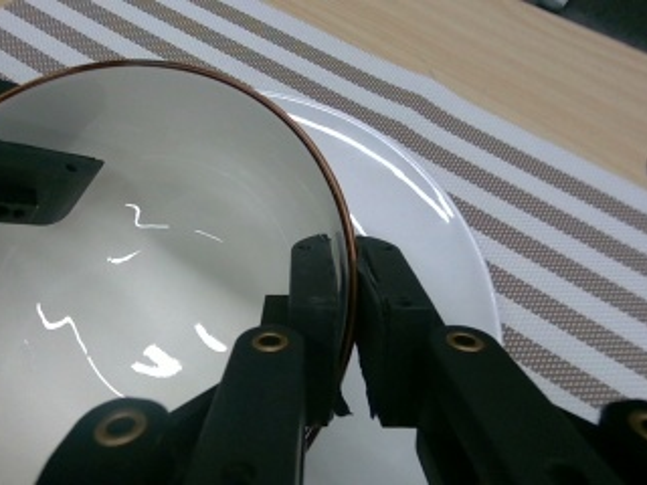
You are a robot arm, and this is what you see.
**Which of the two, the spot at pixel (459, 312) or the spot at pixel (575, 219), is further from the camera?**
the spot at pixel (575, 219)

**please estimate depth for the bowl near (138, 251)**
roughly 15.3 cm

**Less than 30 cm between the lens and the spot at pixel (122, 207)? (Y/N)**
Y

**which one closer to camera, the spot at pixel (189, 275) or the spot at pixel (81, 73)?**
the spot at pixel (81, 73)

